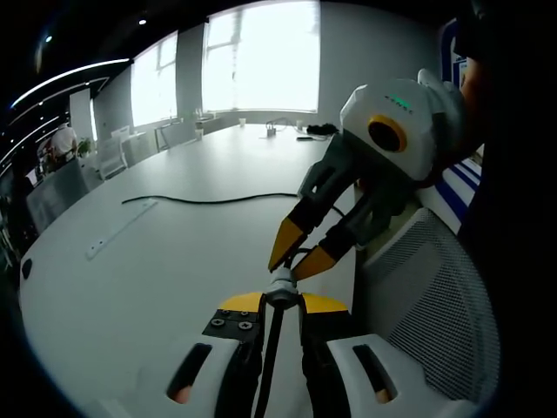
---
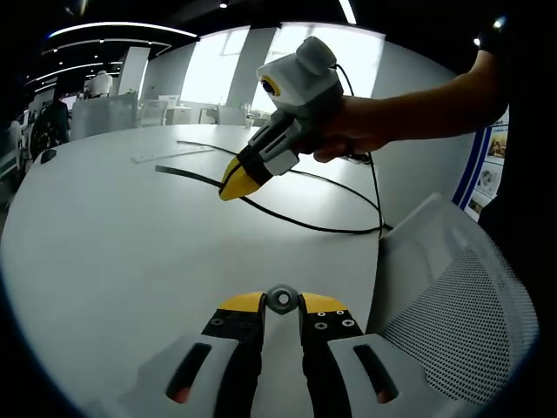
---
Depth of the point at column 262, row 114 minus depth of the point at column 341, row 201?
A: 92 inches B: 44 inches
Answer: A
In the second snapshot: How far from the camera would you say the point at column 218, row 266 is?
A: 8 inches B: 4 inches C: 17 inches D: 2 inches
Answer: A
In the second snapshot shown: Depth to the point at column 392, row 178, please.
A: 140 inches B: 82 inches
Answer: B
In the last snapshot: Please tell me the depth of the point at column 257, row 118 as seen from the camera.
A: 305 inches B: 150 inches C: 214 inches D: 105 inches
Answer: D
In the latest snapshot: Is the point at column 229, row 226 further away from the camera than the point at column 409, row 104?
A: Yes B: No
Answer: A
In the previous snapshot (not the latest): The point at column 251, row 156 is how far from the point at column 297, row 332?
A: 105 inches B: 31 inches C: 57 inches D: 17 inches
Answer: B
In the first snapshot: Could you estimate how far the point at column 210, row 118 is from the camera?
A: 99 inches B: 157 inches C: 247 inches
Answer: A
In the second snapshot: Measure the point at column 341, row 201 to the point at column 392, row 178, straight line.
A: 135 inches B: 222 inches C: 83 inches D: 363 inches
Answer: C
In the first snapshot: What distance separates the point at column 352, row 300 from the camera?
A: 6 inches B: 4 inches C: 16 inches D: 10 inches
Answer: D
